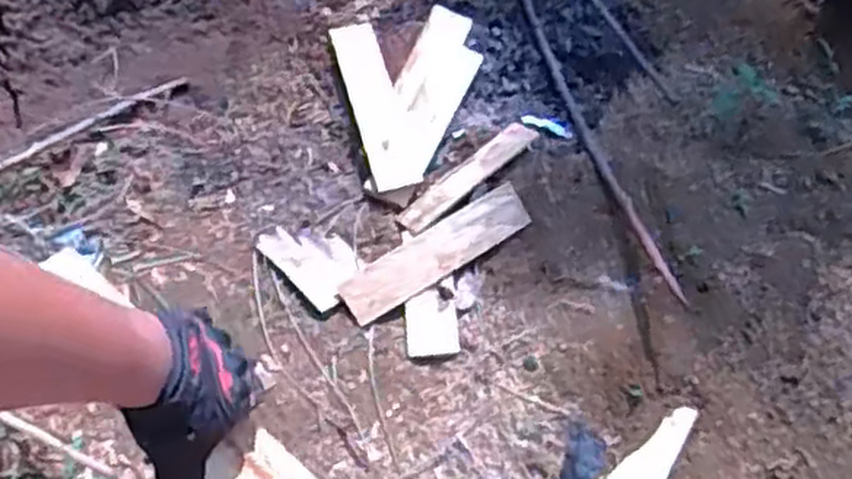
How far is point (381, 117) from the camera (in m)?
1.841
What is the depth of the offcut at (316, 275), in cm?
168.5
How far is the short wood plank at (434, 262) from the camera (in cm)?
168.4
